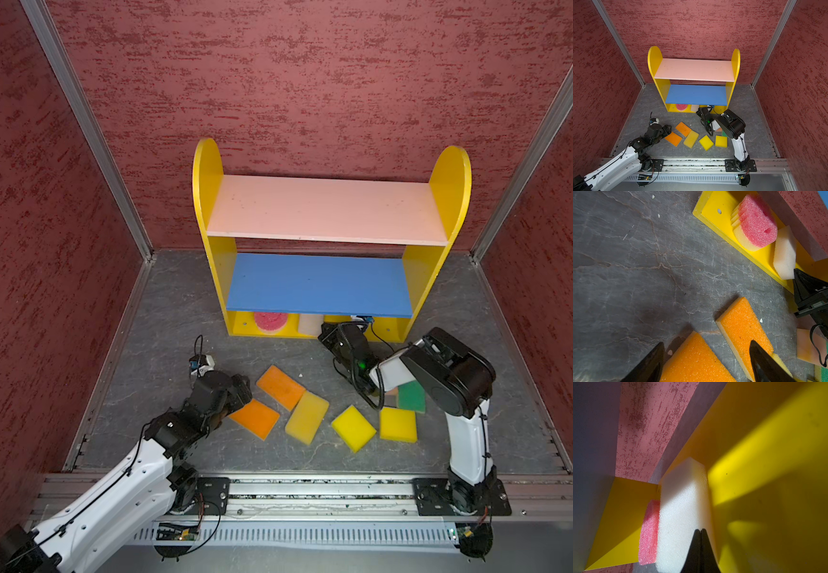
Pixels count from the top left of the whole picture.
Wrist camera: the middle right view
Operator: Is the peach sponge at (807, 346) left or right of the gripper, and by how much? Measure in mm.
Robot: Maybe 254 millimeters right.
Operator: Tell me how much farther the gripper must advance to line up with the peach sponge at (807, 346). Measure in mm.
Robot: Something like 115 millimeters.
